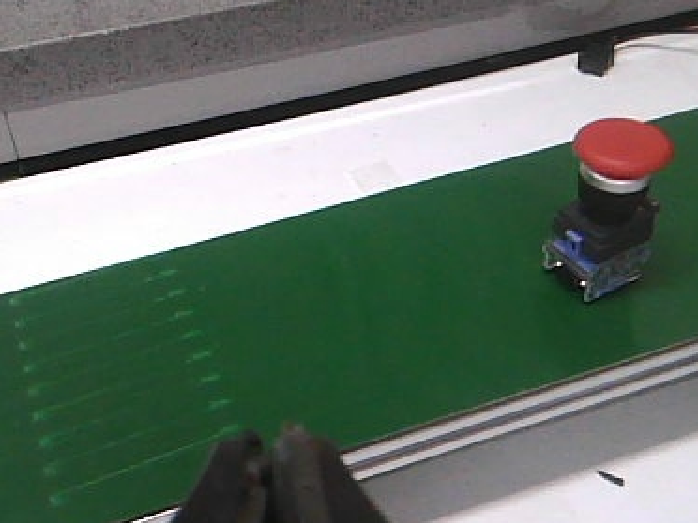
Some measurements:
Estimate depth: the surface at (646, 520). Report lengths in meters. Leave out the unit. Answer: 0.419
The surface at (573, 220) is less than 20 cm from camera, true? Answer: No.
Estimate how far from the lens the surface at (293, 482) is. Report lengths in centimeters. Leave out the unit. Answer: 10.1
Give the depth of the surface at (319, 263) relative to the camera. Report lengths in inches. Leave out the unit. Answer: 17.6
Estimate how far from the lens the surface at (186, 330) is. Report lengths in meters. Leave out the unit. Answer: 0.413
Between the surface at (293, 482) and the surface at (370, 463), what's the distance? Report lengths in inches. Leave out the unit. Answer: 10.9
